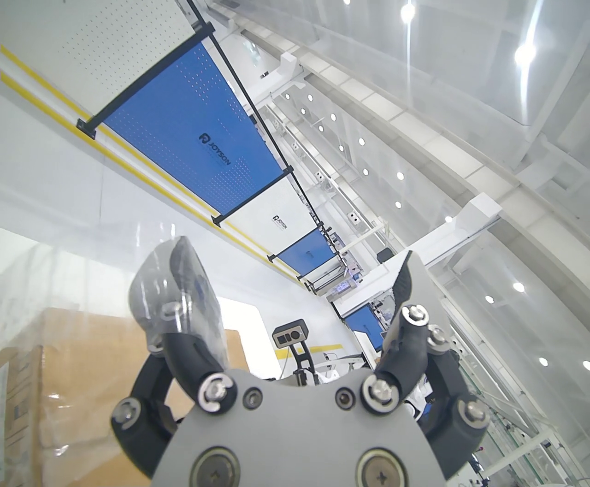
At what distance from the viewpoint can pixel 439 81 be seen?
13.892 feet

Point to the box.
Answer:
(82, 350)

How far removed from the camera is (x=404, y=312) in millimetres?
83

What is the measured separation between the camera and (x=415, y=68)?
445.0 cm

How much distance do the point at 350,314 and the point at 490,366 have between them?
3766mm

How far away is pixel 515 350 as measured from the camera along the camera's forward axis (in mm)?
5065

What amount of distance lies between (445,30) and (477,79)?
3.397ft

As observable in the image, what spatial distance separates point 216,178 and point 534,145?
5.445 m

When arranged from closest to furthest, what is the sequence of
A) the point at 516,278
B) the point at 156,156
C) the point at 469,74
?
the point at 156,156, the point at 469,74, the point at 516,278

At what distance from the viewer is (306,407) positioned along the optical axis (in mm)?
58

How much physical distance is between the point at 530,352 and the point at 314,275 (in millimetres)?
5554

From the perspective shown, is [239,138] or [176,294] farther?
[239,138]

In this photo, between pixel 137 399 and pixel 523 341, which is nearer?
pixel 137 399

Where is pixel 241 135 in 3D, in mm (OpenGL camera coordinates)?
(-565, 1034, -2072)

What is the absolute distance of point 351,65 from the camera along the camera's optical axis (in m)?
5.574

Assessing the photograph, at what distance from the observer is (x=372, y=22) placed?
174.62 inches

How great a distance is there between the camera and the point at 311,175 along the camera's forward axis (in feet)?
23.411

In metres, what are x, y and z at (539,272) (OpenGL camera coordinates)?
(4.901, -0.593, -4.177)
